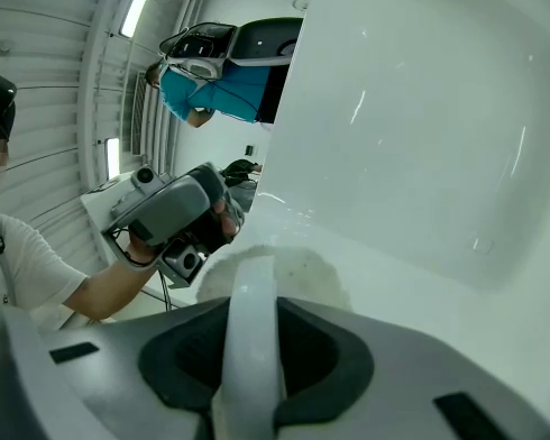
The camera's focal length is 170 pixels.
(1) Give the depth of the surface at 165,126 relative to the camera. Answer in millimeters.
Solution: 2173 mm
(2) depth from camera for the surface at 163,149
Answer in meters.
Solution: 2.361 m
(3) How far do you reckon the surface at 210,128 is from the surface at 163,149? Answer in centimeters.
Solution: 87.9 cm
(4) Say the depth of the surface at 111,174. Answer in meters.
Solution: 1.566 m
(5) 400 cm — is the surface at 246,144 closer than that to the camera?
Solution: yes
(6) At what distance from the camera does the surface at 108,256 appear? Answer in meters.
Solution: 1.904 m
